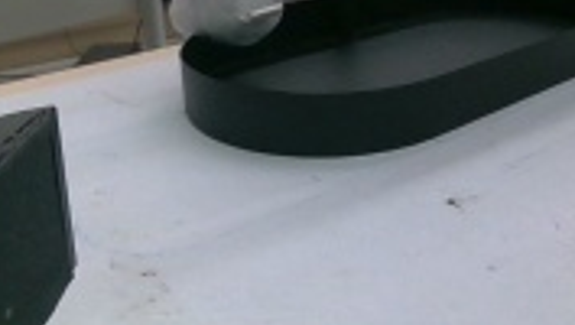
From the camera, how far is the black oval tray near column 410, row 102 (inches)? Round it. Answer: 12 in
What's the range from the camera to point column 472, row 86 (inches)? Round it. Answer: 13 in
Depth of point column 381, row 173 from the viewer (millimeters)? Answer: 293 mm
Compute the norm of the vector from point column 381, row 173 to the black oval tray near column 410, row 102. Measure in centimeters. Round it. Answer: 4 cm
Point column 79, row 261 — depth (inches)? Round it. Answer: 10 in
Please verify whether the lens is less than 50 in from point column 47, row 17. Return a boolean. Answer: False
